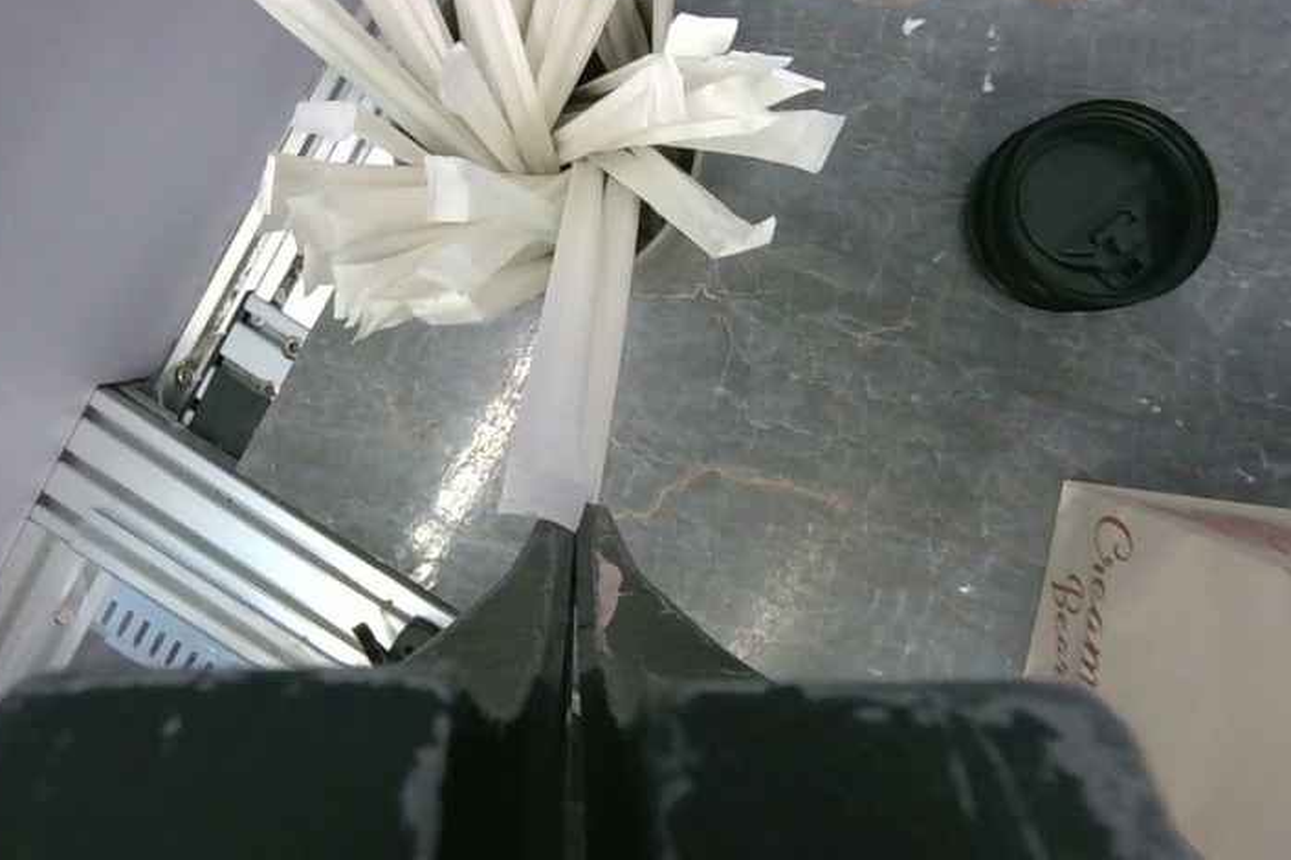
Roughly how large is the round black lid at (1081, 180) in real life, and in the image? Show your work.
Physical size ≈ 9.1 cm
Edges: (1059, 112), (1123, 305)
Apparent size = √((1123 − 1059)² + (305 − 112)²) = 203 px
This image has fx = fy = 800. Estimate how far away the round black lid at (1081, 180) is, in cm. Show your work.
Distance = focal length × physical size ÷ apparent size = 800 × 9.1 ÷ 203 = 35.9 cm
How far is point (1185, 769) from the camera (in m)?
0.301
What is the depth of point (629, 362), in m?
0.417
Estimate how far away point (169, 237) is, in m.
0.417
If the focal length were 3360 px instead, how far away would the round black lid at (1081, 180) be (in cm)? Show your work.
Distance = focal length × physical size ÷ apparent size = 3360 × 9.1 ÷ 203 = 150.6 cm
